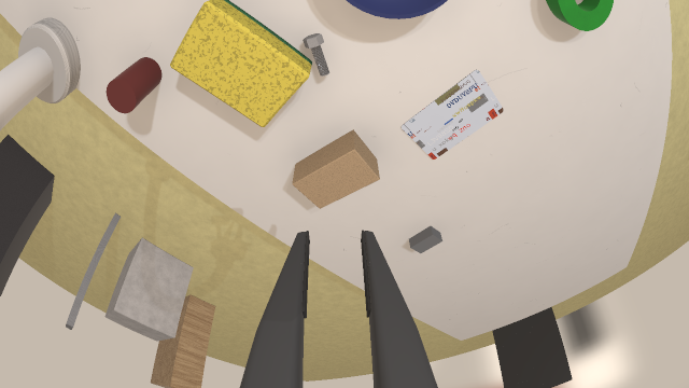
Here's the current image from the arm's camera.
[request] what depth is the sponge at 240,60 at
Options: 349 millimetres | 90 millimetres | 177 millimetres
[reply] 177 millimetres
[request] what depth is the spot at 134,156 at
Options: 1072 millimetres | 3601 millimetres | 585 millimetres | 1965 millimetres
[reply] 1072 millimetres
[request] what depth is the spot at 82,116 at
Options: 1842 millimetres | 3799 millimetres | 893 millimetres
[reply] 893 millimetres
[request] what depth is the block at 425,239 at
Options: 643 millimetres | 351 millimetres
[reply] 351 millimetres
